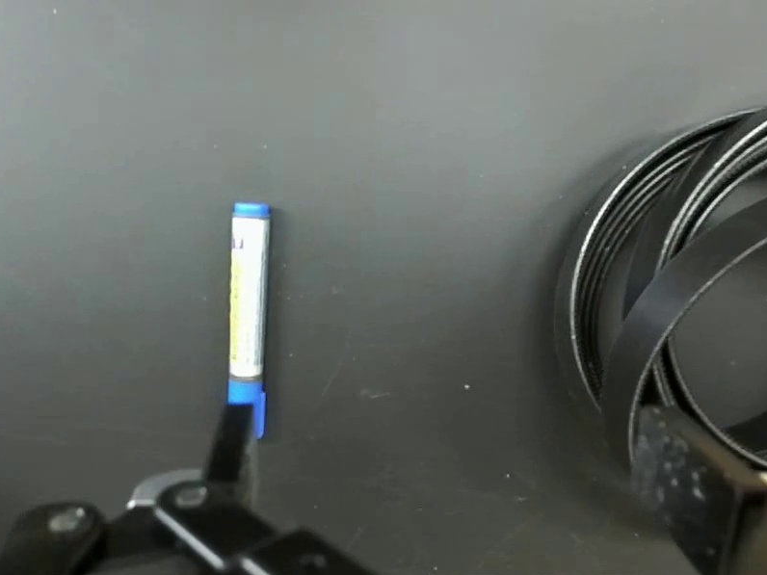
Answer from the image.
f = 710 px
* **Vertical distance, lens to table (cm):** 37.0
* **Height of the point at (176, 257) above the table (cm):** 0.0
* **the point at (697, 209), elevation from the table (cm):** 5.7
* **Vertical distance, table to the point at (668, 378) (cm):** 6.3
